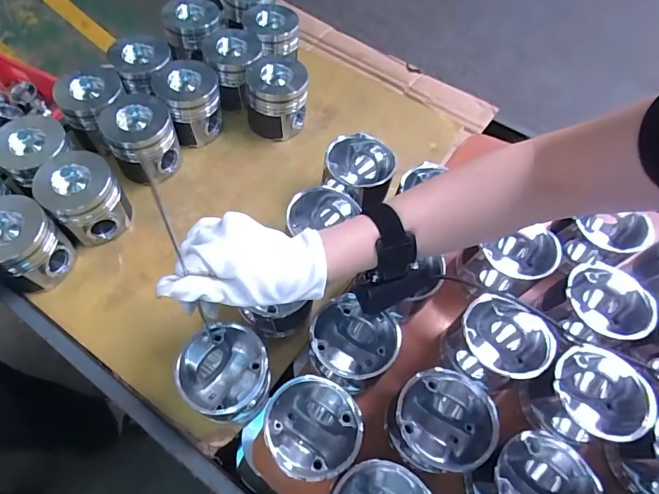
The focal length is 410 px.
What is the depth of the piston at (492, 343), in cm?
46.6
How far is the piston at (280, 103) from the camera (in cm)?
65.3
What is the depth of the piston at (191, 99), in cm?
64.0
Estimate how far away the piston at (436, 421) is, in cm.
43.5
